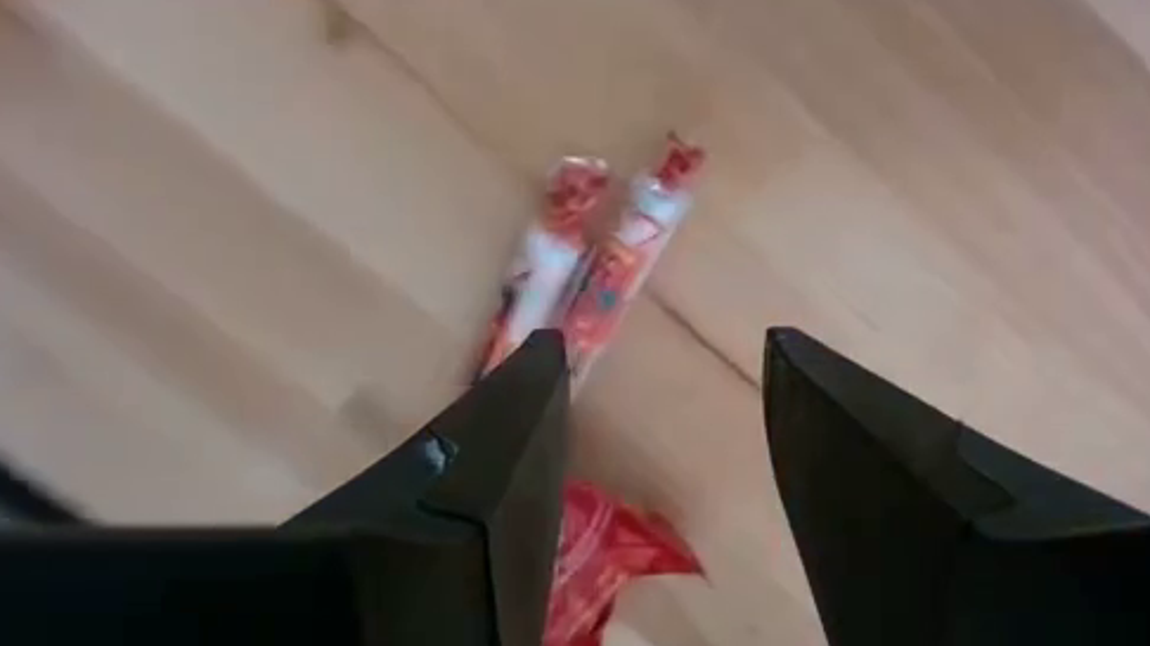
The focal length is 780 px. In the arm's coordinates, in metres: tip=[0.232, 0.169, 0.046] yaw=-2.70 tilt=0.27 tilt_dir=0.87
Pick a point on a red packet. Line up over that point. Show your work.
Red packet: pixel (604, 552)
Where the gripper would land: (724, 223)
Gap right in the image ≈ -0.020 m
Gap up in the image ≈ -0.080 m
Image right, in the arm's axes = (cos(yaw), sin(yaw)) = (cos(-2.70), sin(-2.70)) = (-0.904, -0.427)
Image up, in the arm's axes = (-sin(yaw), cos(yaw)) = (0.427, -0.904)
Move = gap right * image right + gap up * image up = -0.020 * (-0.904, -0.427) + (-0.080) * (0.427, -0.904) = (-0.016, 0.081) m
New position = tip + move = (0.232, 0.169) + (-0.016, 0.081) = (0.216, 0.250) m
Length of the move = sqrt((-0.016)^2 + 0.081^2) = 0.083 m
Lined up already (within 0.02 m)? 0.083 >= 0.02, so no
